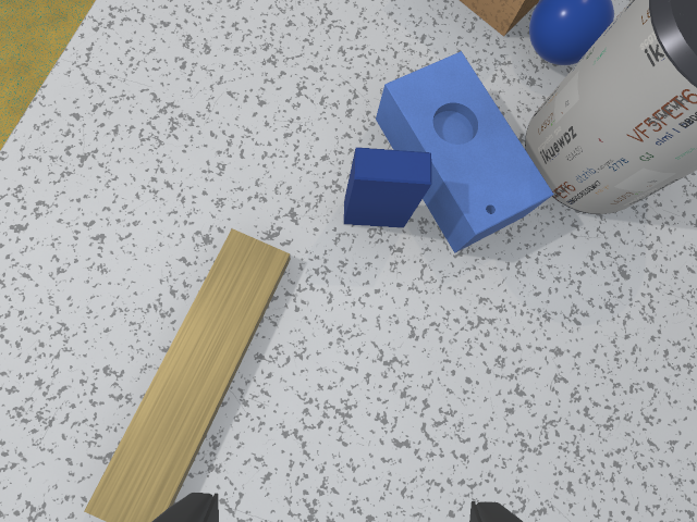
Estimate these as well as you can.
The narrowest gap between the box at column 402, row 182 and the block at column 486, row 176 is 1 cm.
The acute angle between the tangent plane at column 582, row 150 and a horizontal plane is 90 degrees.
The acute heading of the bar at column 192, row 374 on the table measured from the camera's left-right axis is 67 degrees.
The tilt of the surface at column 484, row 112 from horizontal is 0 degrees.
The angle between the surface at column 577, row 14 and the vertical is 56 degrees.
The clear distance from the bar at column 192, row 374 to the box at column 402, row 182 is 3 cm.
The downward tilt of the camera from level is 75 degrees.
